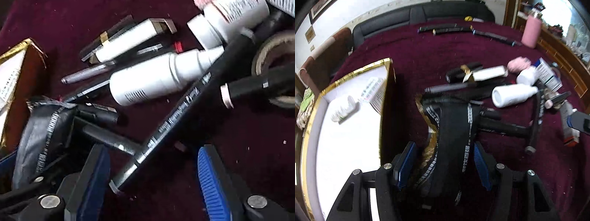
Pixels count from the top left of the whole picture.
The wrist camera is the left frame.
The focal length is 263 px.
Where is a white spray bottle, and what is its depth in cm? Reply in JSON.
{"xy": [161, 75], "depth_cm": 18.4}
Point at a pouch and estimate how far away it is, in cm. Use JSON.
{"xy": [42, 138], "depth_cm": 20.7}
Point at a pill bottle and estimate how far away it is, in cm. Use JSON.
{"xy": [233, 11], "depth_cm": 16.8}
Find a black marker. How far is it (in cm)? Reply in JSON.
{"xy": [191, 96], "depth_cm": 16.6}
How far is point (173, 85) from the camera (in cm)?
18.2
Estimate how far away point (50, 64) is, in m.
0.337
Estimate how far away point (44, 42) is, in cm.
37.9
